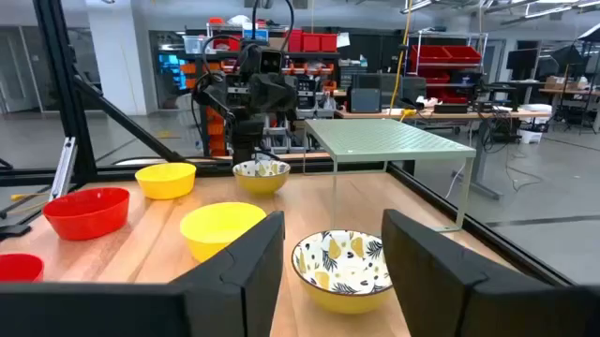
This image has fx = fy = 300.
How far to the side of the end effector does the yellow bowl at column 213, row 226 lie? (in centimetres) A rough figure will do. left 15 centimetres
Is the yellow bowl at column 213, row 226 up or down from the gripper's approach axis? down
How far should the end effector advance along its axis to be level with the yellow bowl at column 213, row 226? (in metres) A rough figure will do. 0.32 metres
